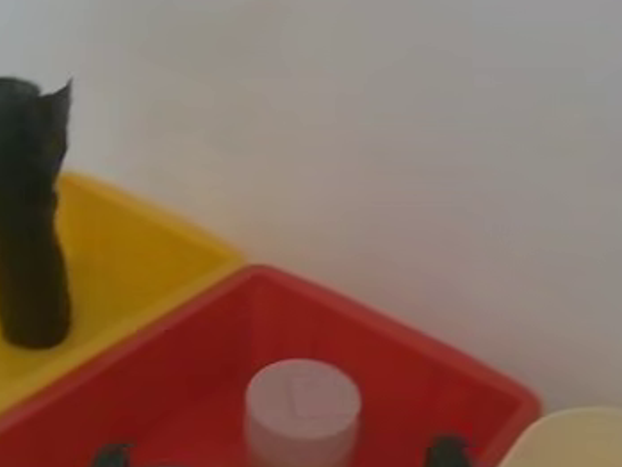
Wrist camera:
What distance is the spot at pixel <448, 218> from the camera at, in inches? 16.5 inches
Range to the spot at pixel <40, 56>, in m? 0.577 metres
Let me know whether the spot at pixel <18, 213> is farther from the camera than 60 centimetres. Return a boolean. False
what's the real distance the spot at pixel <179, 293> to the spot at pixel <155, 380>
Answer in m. 0.051 metres
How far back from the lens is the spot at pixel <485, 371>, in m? 0.351 metres
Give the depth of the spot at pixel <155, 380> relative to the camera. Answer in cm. 35.9 centimetres
